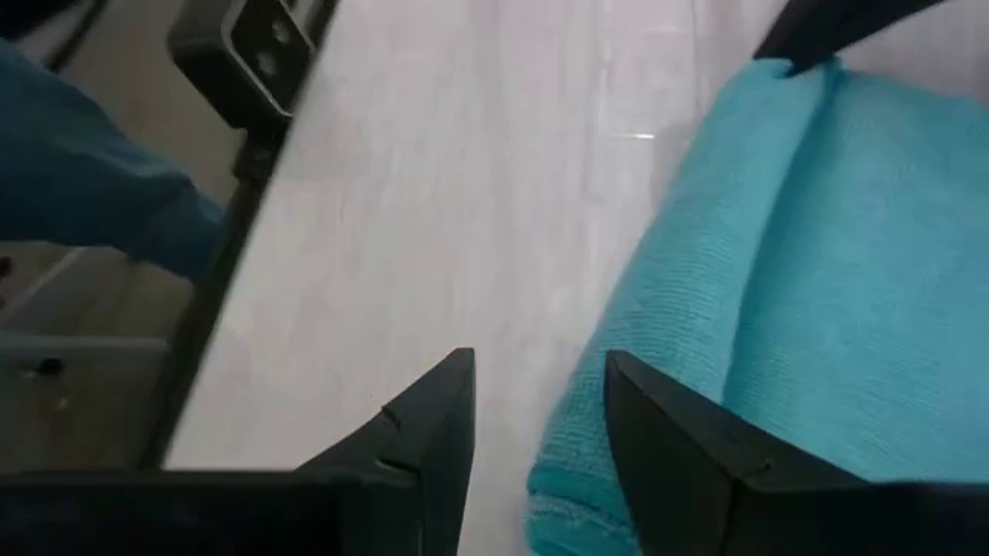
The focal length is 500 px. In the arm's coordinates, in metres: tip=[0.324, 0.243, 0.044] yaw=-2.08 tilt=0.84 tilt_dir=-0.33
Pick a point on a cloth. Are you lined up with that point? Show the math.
Cloth: at (801, 294)
Spot straight below the gripper: (561, 416)
Gap right in the image ≈ 0.078 m
Gap up in the image ≈ 0.034 m
Image right, in the arm's axes = (cos(yaw), sin(yaw)) = (cos(-2.08), sin(-2.08)) = (-0.487, -0.873)
Image up, in the arm's axes = (-sin(yaw), cos(yaw)) = (0.873, -0.487)
Move = gap right × image right + gap up × image up = 0.078 × (-0.487, -0.873) + 0.034 × (0.873, -0.487) = (-0.008, -0.085) m
Goal = tip + move = (0.324, 0.243) + (-0.008, -0.085) = (0.316, 0.158) m
Length of the move = √((-0.008)² + (-0.085)²) = 0.085 m
Lined up (within 0.02 m)? 0.085 ≥ 0.02, so no
